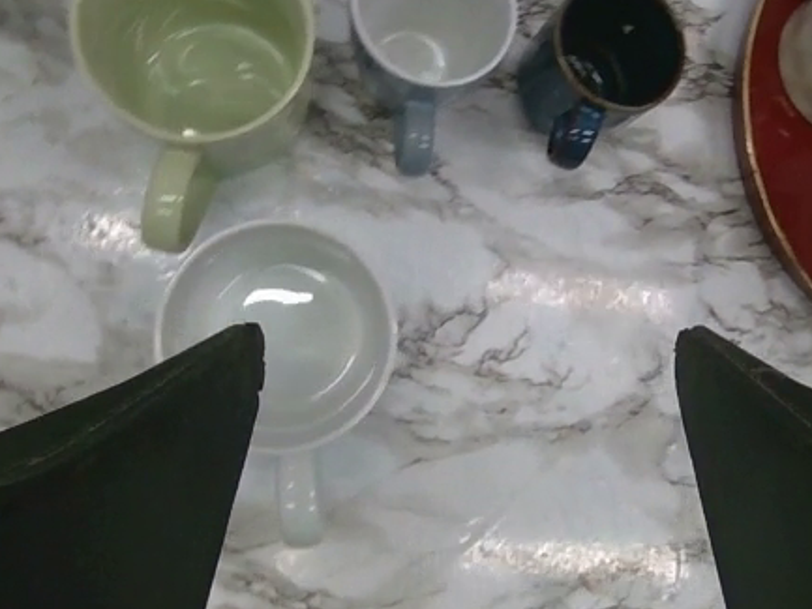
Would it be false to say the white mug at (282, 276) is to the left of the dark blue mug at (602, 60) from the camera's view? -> No.
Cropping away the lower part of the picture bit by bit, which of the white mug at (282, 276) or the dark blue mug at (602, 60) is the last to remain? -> The dark blue mug.
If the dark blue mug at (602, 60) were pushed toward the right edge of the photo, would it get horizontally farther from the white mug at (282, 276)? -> Yes.
